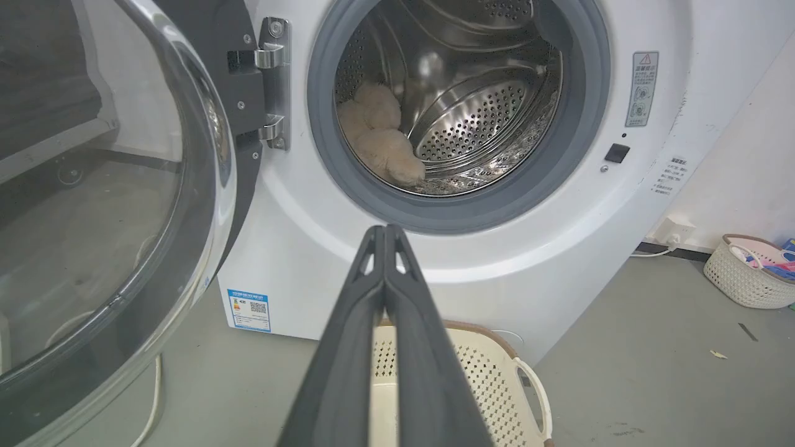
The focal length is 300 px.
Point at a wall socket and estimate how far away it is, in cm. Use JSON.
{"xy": [674, 227], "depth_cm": 101.8}
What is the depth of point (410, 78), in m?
0.67
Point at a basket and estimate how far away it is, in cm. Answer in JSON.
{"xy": [492, 365], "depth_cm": 52.2}
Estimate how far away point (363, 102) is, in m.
0.63
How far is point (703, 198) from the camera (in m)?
0.98
